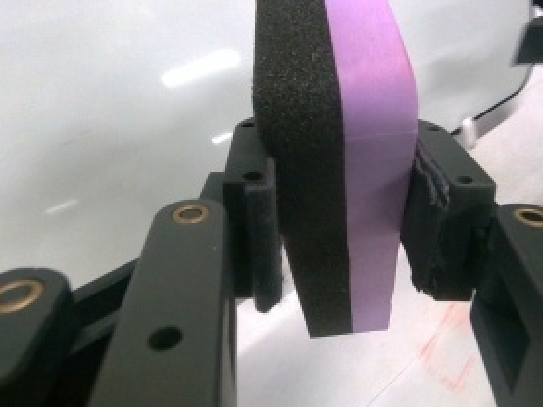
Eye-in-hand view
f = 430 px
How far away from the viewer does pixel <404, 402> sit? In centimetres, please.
21.2 cm
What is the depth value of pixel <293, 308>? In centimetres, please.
23.0 cm
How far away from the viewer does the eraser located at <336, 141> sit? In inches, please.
3.5 in
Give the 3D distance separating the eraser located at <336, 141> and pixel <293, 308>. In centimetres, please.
15.8 cm
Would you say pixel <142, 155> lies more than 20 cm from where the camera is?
no
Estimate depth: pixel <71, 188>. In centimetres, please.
15.8 cm
